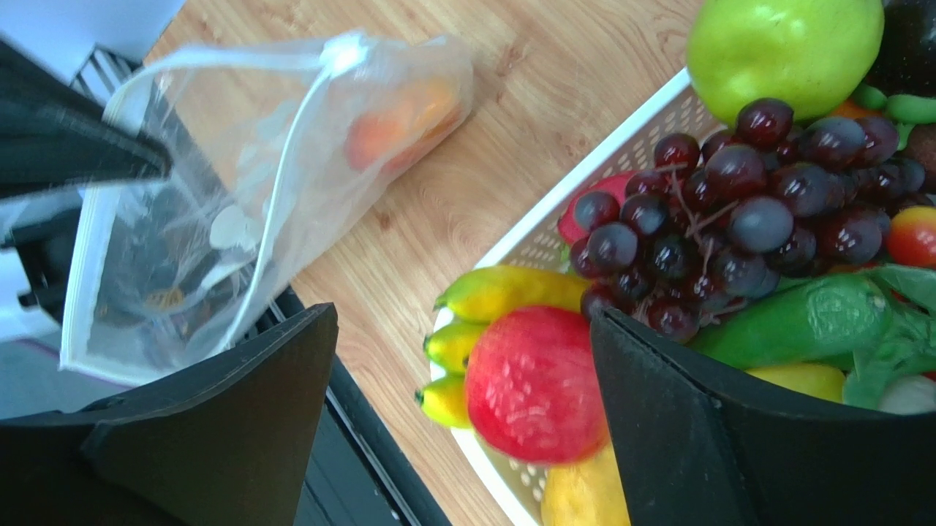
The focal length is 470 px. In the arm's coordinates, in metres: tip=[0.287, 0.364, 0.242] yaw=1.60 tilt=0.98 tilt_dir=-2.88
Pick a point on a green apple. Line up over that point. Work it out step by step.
Green apple: at (784, 43)
Going straight down, the gripper lands at: (522, 306)
Error right in the image ~ 0.112 m
Error up in the image ~ 0.105 m
Image right, in the arm's axes = (cos(yaw), sin(yaw)) = (cos(1.60), sin(1.60)) = (-0.029, 1.000)
Image up, in the arm's axes = (-sin(yaw), cos(yaw)) = (-1.000, -0.029)
Move = error right * image right + error up * image up = 0.112 * (-0.029, 1.000) + 0.105 * (-1.000, -0.029) = (-0.108, 0.109) m
Target = tip + move = (0.287, 0.364) + (-0.108, 0.109) = (0.179, 0.473) m
Distance to move = sqrt((-0.108)**2 + 0.109**2) = 0.153 m
Already lined up (within 0.02 m)? 0.153 >= 0.02, so no
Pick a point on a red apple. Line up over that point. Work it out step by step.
Red apple: at (532, 384)
Going straight down, the gripper lands at: (522, 306)
Error right in the image ~ 0.009 m
Error up in the image ~ -0.034 m
Image right, in the arm's axes = (cos(yaw), sin(yaw)) = (cos(1.60), sin(1.60)) = (-0.029, 1.000)
Image up, in the arm's axes = (-sin(yaw), cos(yaw)) = (-1.000, -0.029)
Move = error right * image right + error up * image up = 0.009 * (-0.029, 1.000) + (-0.034) * (-1.000, -0.029) = (0.034, 0.010) m
Target = tip + move = (0.287, 0.364) + (0.034, 0.010) = (0.321, 0.374) m
Distance to move = sqrt(0.034**2 + 0.010**2) = 0.035 m
Already lined up (within 0.02 m)? 0.035 >= 0.02, so no
